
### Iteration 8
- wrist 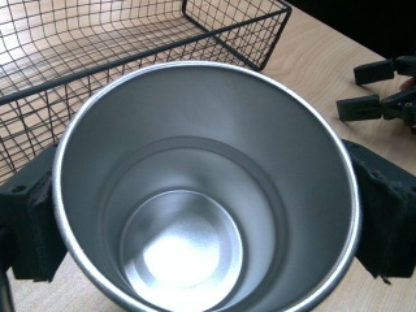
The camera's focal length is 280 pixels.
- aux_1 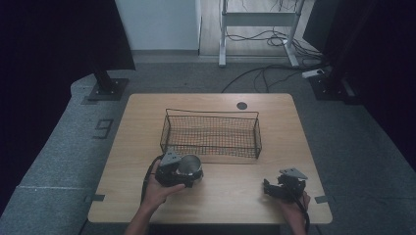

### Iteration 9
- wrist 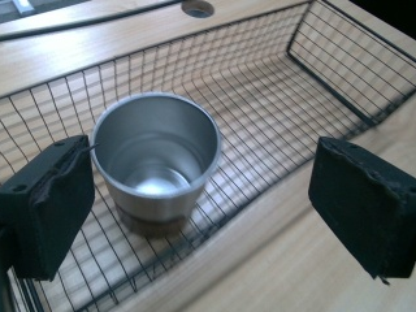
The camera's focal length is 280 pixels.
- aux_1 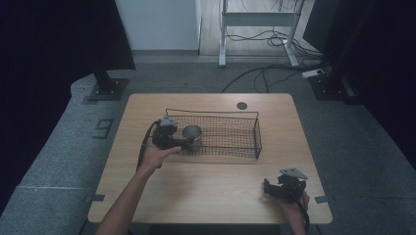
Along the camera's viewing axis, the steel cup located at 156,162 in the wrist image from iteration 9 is 23.4cm out.
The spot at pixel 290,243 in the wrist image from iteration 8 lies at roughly 8.9cm from the camera.
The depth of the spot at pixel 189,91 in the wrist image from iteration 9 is 31.2cm.
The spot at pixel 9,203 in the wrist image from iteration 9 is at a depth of 5.9cm.
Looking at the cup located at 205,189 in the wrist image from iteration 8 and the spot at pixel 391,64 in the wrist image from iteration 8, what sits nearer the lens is the cup located at 205,189 in the wrist image from iteration 8.
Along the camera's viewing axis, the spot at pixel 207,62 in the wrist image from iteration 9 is 34.3cm out.
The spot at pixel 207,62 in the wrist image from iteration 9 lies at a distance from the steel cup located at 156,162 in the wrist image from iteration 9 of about 16.7cm.
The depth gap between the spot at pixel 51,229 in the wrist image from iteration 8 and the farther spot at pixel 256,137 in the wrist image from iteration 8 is 2.8cm.
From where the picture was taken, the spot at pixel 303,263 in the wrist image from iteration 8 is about 7.7cm away.
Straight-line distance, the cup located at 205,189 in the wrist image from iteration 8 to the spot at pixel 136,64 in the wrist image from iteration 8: 22.7cm.
